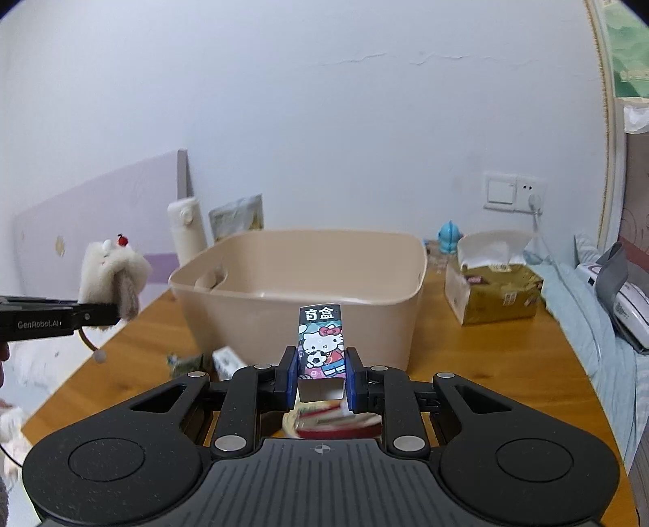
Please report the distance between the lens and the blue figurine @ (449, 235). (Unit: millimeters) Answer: 618 mm
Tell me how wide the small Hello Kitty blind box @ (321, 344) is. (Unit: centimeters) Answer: 2.0 cm
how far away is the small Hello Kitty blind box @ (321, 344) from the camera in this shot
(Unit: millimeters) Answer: 132 mm
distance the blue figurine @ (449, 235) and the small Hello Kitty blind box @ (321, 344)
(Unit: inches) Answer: 22.8 in
